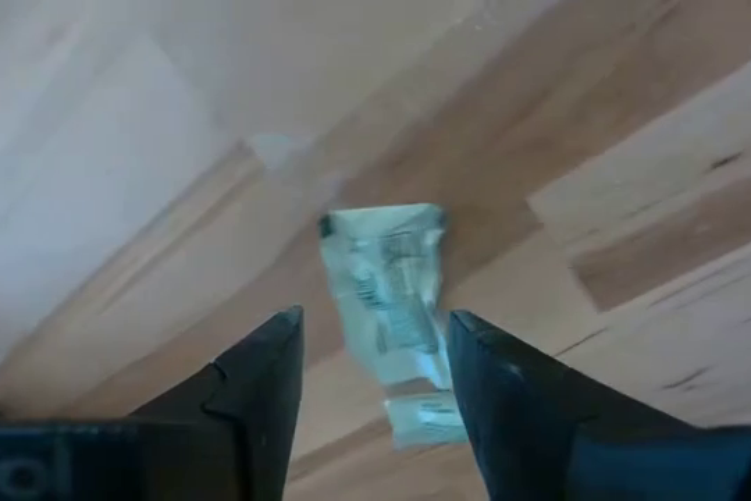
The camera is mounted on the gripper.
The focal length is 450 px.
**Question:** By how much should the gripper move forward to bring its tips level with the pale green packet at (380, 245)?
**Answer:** 1.9 cm

